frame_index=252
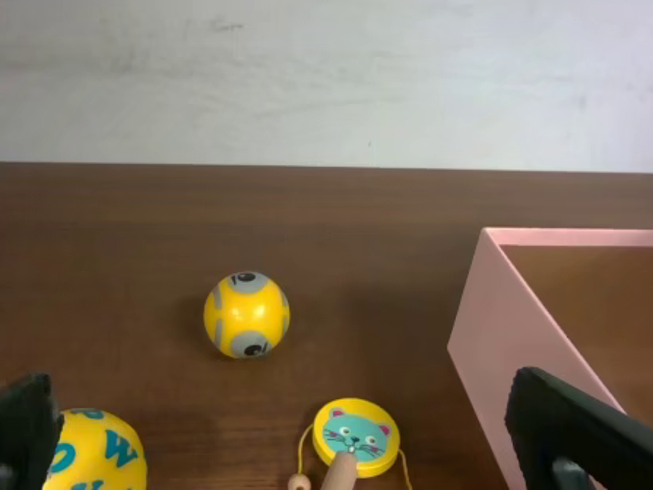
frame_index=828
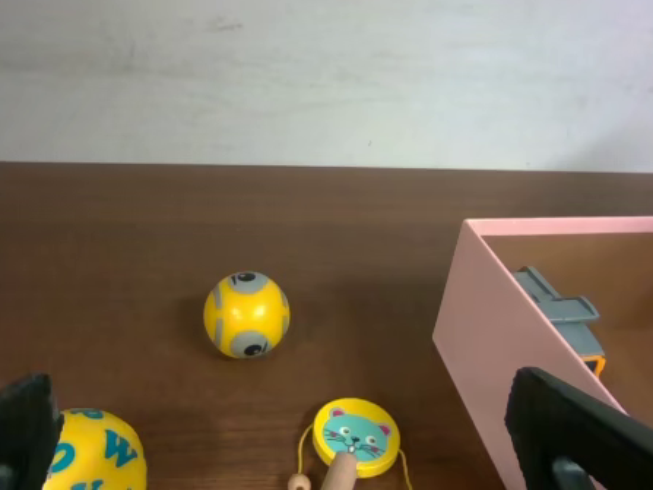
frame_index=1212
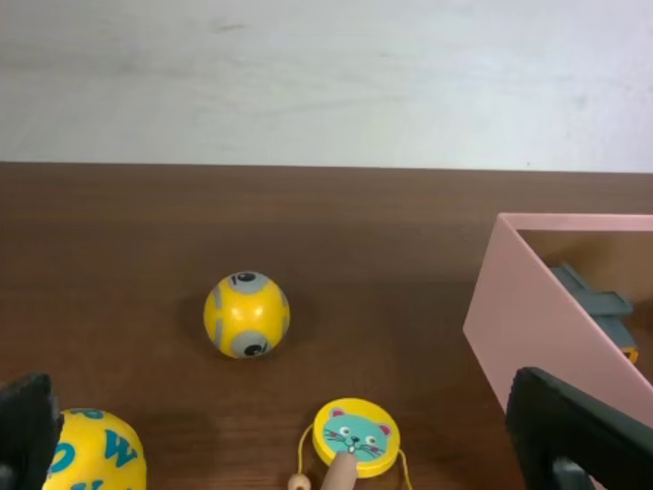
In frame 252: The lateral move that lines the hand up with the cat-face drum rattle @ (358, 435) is 41 mm to the right.
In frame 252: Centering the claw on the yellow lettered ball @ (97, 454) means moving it 83 mm to the left and 109 mm down.
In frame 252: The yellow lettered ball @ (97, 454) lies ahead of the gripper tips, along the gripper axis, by 72 mm.
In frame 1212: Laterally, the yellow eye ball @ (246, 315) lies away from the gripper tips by 26 mm to the left.
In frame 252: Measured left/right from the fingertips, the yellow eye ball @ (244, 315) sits 27 mm to the left.
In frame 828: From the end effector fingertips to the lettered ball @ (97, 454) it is 154 mm.
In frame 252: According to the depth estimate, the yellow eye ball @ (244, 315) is 305 mm from the camera.
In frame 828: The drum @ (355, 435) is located 199 mm from the end effector's fingertips.
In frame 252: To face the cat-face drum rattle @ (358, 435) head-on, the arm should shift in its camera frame down.
